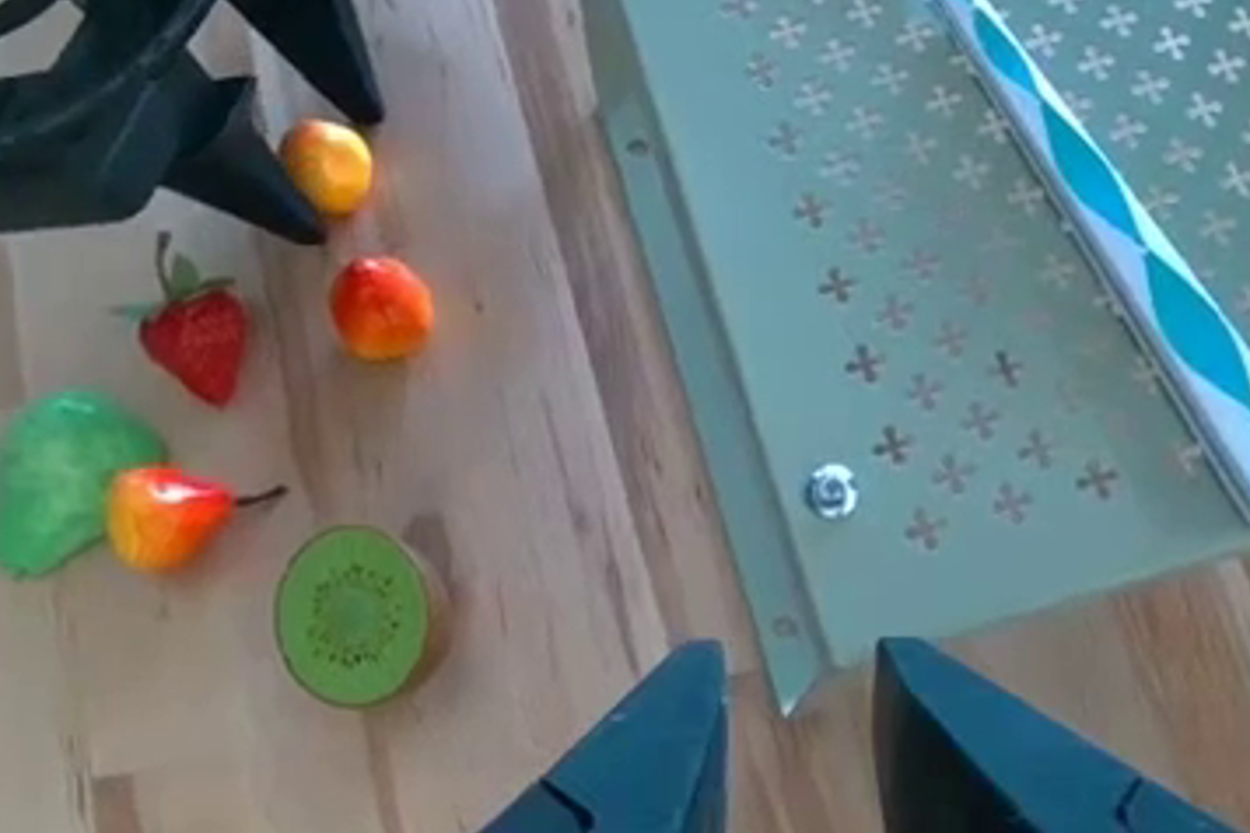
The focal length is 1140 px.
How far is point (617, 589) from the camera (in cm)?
34.5
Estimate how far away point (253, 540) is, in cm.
35.2
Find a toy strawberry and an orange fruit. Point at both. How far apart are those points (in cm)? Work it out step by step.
Toy strawberry: pixel (201, 323), depth ≈ 34.5 cm
Orange fruit: pixel (323, 152), depth ≈ 36.3 cm
Offset across the image ≈ 6.6 cm
Depth offset = 36.3 - 34.5 = 1.8 cm
Total distance = sqrt(offset across the image^2 + depth offset^2) = sqrt(6.6^2 + 1.8^2) = 6.8 cm
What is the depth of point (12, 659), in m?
0.343
